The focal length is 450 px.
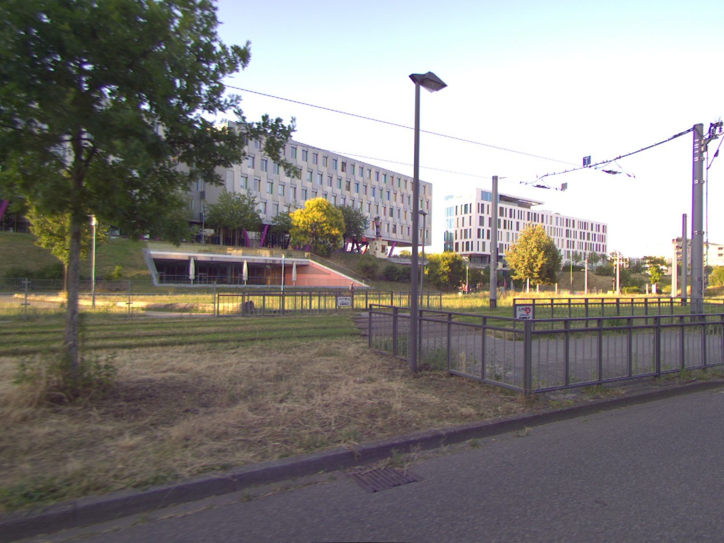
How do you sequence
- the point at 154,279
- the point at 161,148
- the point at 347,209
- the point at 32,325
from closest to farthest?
the point at 161,148 < the point at 32,325 < the point at 154,279 < the point at 347,209

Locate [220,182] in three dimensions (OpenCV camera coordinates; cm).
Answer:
(-174, -105, 550)

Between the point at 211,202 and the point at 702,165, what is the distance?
2534 inches

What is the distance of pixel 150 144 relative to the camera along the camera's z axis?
4584 mm

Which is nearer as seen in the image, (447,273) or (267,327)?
(267,327)

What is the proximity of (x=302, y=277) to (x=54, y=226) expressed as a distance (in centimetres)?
4045

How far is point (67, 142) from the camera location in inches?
200

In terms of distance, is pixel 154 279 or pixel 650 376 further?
pixel 154 279

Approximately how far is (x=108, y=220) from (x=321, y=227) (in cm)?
6232

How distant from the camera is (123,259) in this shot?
51077 mm

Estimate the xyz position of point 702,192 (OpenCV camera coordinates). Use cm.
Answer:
(1090, -244, 1420)

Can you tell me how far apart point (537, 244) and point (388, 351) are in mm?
57748

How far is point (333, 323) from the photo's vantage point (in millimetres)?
11854

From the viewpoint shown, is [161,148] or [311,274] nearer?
[161,148]

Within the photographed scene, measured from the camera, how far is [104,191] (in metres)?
5.13

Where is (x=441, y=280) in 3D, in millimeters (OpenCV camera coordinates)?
(13714, 1557, 76428)

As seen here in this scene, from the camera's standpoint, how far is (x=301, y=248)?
235 ft

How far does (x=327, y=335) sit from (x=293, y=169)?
14.7ft

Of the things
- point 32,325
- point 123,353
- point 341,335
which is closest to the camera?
point 123,353

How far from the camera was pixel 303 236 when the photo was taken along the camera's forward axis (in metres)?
67.0

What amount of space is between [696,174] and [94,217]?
16.5 meters

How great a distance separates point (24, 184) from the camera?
5.28 m

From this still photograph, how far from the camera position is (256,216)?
229ft
